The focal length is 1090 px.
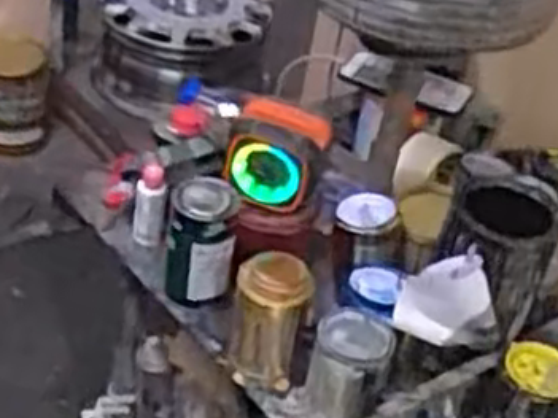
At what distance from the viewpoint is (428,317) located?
3.384ft

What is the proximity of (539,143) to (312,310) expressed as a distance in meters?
0.449

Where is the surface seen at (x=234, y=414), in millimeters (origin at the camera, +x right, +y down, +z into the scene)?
(-56, 257, 1361)

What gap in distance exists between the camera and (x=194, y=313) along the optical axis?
116.9 cm

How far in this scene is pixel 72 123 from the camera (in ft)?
8.141

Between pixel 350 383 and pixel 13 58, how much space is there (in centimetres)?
153.7

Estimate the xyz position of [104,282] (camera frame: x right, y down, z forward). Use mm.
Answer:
(-328, 137, 2025)

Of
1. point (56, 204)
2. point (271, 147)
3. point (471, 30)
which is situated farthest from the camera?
point (56, 204)

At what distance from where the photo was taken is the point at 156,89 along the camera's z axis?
2.520m

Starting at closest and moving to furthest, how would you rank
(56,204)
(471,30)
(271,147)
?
(471,30), (271,147), (56,204)

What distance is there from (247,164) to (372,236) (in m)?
0.158

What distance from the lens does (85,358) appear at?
6.128 ft

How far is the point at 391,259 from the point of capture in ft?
3.842

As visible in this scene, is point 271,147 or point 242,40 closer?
point 271,147

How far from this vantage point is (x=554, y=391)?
1.015 metres

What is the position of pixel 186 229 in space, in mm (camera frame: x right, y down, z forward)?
(-96, 22, 1134)

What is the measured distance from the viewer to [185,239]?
45.17 inches

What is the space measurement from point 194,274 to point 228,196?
9.0 centimetres

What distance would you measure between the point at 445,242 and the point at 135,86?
5.274 feet

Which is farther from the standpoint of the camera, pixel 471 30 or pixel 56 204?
pixel 56 204

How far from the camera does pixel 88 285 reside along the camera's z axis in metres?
2.000

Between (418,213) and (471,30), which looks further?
(418,213)

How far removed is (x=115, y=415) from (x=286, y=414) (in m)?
0.489
